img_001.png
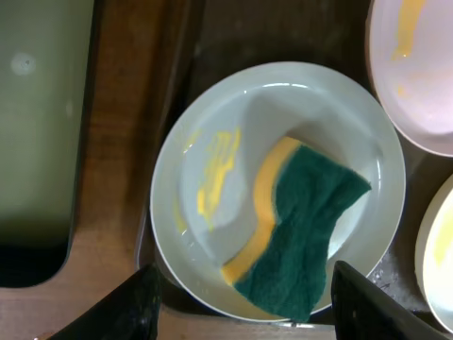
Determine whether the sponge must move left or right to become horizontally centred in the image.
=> left
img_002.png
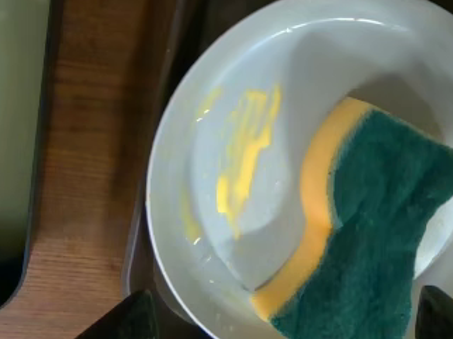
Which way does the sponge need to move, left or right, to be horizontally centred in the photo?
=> left
